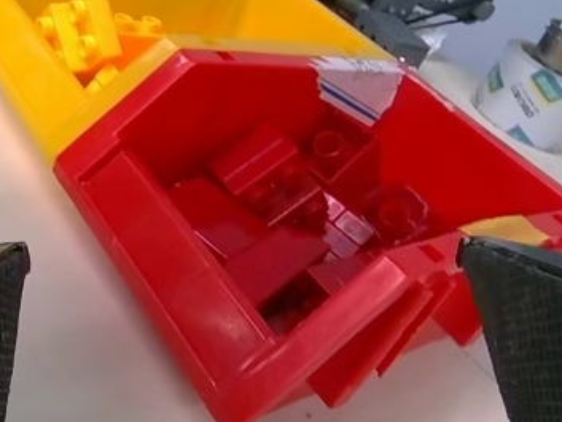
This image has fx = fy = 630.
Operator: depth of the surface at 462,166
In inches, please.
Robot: It's about 11.8 inches away.
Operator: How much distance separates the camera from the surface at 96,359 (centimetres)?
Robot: Approximately 19.5 centimetres.
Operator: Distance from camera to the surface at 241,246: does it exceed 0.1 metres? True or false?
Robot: True.
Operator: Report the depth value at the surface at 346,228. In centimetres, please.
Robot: I'd say 26.6 centimetres.
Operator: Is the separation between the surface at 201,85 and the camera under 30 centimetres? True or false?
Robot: True.
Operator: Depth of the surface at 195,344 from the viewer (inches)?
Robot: 7.1 inches or so.
